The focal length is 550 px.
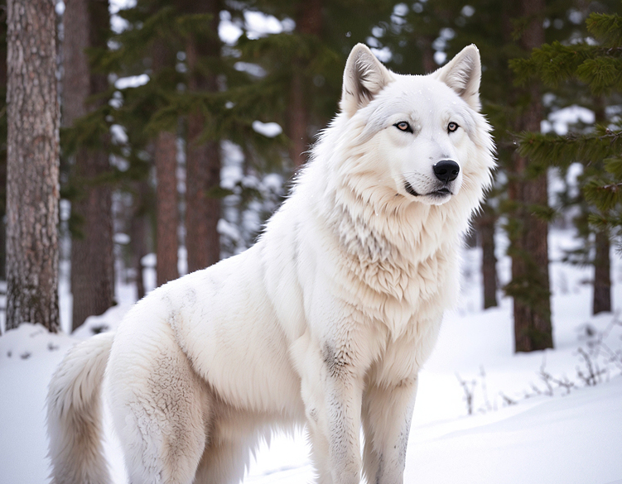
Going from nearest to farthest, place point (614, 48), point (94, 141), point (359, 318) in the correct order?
point (359, 318) → point (614, 48) → point (94, 141)

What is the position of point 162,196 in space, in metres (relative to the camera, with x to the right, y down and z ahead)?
(-2.89, -0.88, 10.81)

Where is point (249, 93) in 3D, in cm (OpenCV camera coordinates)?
(-110, -266, 1002)

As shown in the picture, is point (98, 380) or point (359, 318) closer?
point (359, 318)

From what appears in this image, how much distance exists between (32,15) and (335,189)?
5.42 m

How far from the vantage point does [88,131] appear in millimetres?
9758

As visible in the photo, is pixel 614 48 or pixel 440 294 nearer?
pixel 440 294

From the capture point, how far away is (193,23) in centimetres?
950

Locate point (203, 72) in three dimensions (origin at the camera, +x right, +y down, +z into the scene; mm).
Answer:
(-2116, -3331, 10959)

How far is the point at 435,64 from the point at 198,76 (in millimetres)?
5049

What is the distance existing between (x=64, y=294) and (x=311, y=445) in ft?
72.1

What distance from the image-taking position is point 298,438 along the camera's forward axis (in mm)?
5952

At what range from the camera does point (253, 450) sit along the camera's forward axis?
3394mm

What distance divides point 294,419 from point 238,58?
346 inches

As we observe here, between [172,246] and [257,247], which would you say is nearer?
[257,247]

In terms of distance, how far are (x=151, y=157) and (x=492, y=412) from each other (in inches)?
524

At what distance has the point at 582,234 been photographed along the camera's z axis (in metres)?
8.67

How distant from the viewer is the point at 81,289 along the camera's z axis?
10669 mm

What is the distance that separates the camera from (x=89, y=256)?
35.2 ft

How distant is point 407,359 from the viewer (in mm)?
2794

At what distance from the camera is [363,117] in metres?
2.95

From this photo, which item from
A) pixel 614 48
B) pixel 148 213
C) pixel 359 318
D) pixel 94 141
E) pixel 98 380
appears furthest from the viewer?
pixel 148 213

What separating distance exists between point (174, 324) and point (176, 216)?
803 centimetres
